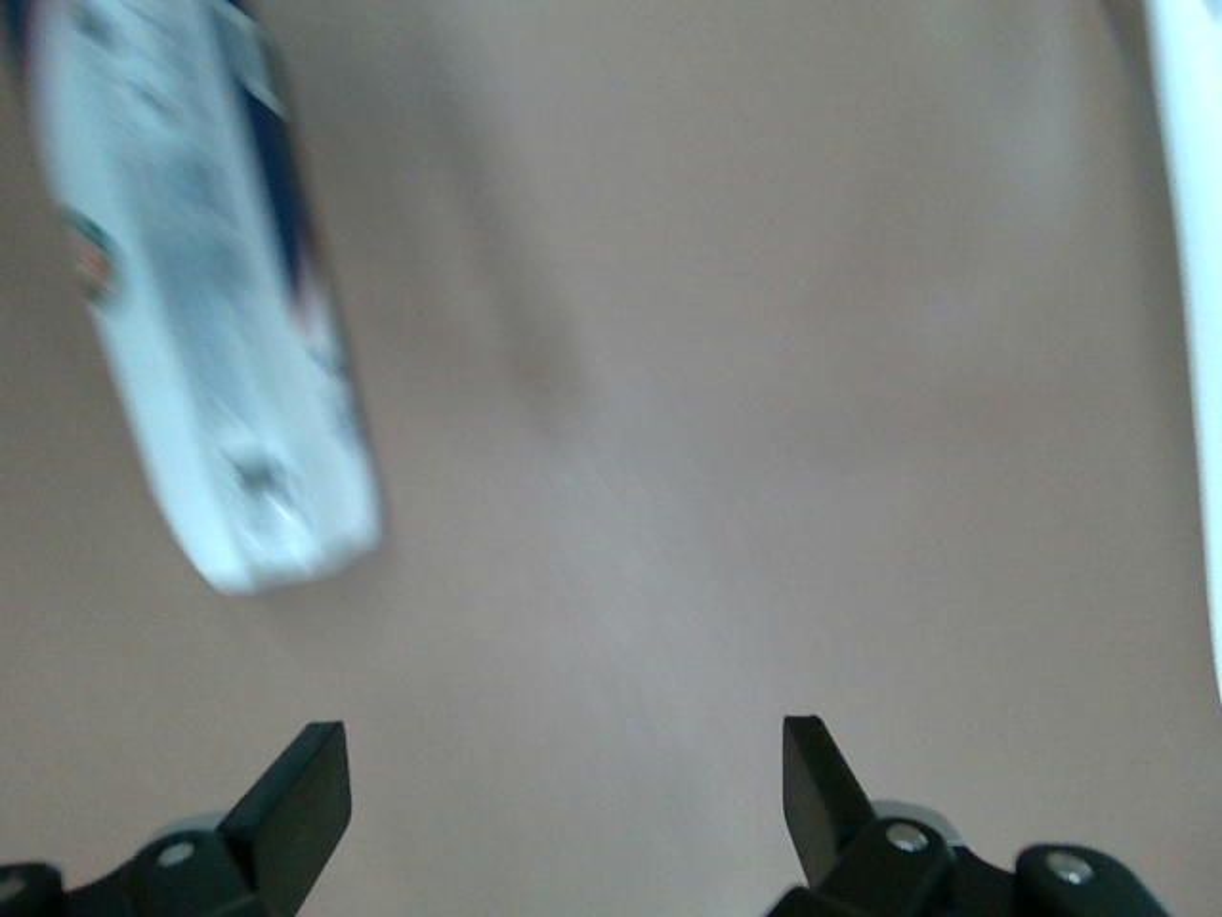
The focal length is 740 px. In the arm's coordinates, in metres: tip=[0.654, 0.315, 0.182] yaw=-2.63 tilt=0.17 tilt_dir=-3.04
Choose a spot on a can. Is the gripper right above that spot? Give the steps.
Can: at (201, 308)
Going straight down, the gripper lands at: (525, 521)
Error right in the picture ≈ -0.108 m
Error up in the picture ≈ 0.095 m
Picture right, in the arm's axes = (cos(yaw), sin(yaw)) = (cos(-2.63), sin(-2.63)) = (-0.872, -0.490)
Picture up, in the arm's axes = (-sin(yaw), cos(yaw)) = (0.490, -0.872)
Move = error right * picture right + error up * picture up = -0.108 * (-0.872, -0.490) + 0.095 * (0.490, -0.872) = (0.141, -0.030) m
Target = tip + move = (0.654, 0.315) + (0.141, -0.030) = (0.795, 0.285) m
Length of the move = sqrt(0.141^2 + (-0.030)^2) = 0.144 m
Lined up (within 0.02 m)? 0.144 >= 0.02, so no
